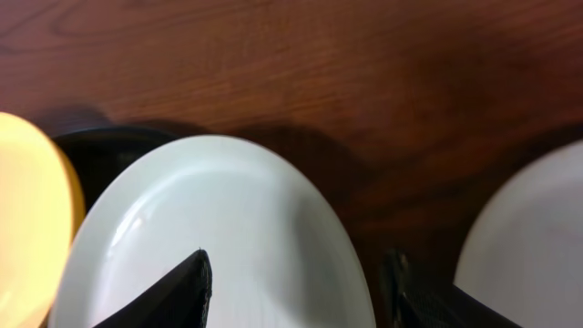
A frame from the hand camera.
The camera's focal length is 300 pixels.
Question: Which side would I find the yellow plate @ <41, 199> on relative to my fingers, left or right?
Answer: left

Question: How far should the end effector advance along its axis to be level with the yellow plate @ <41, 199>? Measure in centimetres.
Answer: around 10.5 cm

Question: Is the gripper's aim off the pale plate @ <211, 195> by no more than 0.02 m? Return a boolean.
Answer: false

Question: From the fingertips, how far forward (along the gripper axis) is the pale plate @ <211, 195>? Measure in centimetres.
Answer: around 7.2 cm

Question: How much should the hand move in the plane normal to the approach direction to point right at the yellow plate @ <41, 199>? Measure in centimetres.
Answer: 17.6 cm to the left, 3.9 cm down

